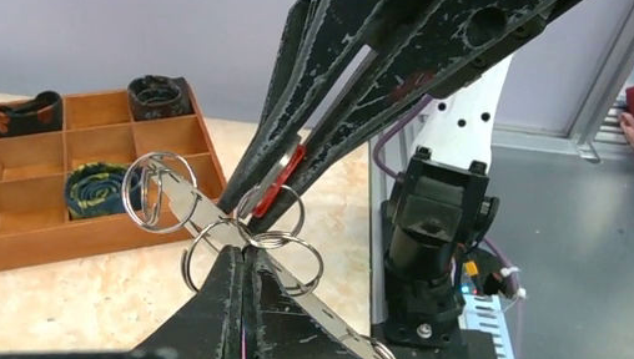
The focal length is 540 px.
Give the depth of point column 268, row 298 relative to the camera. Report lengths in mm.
104 mm
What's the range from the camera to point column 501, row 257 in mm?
607 mm
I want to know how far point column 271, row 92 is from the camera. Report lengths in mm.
168 mm
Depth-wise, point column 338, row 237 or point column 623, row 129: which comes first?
point column 338, row 237
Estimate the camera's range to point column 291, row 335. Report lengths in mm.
87 mm
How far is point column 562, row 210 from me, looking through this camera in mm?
694 mm
